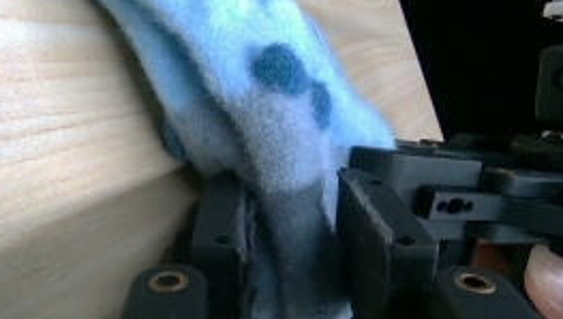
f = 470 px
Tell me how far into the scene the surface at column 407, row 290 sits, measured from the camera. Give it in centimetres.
~7.0 cm

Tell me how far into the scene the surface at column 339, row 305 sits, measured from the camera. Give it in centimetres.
~8.7 cm

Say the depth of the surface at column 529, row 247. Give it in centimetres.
~15.6 cm

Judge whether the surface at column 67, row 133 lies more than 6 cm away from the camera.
Yes

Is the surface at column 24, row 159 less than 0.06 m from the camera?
No

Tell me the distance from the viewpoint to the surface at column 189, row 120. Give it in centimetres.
~8.4 cm

